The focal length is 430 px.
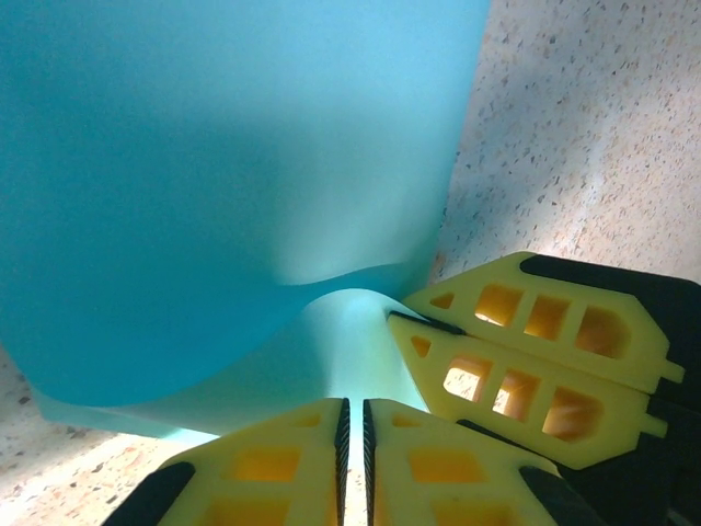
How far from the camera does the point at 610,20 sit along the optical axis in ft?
0.435

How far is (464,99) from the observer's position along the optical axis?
10.7cm

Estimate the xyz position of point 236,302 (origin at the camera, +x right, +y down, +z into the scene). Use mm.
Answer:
(-24, 8, 89)

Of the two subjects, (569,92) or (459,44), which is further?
(569,92)

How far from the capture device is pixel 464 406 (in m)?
0.099

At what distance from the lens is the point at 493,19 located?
101 millimetres

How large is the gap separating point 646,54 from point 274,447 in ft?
0.608

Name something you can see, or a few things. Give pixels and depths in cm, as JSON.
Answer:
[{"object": "paper", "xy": [209, 186], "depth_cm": 7.5}]

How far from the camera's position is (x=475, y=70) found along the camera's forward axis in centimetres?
10.5

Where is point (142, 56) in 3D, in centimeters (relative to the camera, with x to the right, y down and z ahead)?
(-3.0, -3.0, 6.1)

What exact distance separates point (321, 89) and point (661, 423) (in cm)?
9.2

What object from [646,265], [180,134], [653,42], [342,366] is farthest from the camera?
[646,265]

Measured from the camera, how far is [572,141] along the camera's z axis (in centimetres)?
15.0

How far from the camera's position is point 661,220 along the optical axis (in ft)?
0.876

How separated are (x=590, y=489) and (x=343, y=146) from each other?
8.3cm

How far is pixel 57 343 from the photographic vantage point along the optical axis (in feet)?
0.228

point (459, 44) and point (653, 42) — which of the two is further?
point (653, 42)

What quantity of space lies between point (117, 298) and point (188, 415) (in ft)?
0.114
